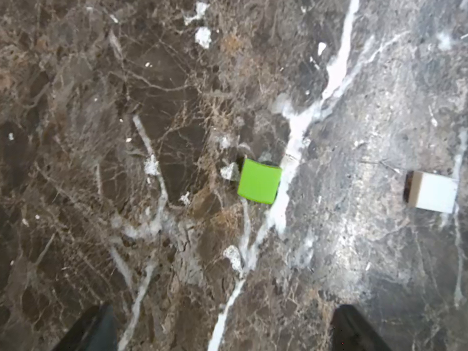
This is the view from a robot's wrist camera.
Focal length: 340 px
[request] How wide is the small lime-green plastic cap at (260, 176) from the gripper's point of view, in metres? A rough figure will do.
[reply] Close to 0.02 metres.
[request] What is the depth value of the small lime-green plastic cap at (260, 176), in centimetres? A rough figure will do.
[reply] Approximately 16 centimetres.
